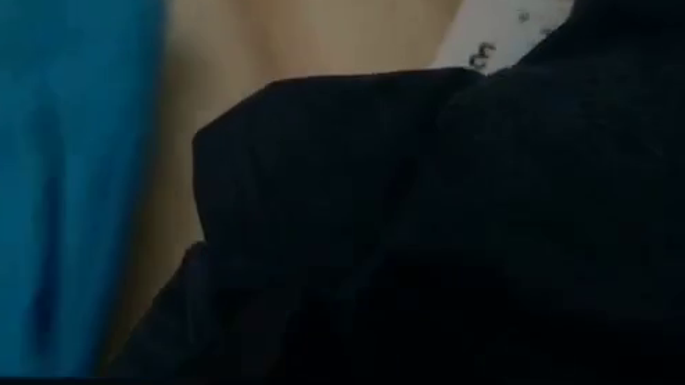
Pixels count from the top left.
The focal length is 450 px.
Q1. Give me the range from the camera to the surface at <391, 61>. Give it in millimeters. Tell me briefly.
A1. The camera is 137 mm from the surface at <391, 61>.

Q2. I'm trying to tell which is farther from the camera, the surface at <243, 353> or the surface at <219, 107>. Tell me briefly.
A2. The surface at <219, 107> is further away.

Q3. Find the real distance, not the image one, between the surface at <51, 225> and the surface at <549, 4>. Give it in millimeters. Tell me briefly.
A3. Straight line: 173 mm.

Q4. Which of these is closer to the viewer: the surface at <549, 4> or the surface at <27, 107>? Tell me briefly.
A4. The surface at <549, 4>, I think.

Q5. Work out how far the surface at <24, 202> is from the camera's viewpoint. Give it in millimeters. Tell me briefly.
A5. 151 mm or so.

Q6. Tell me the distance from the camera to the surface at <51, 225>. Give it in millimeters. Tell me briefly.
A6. That's 148 mm.

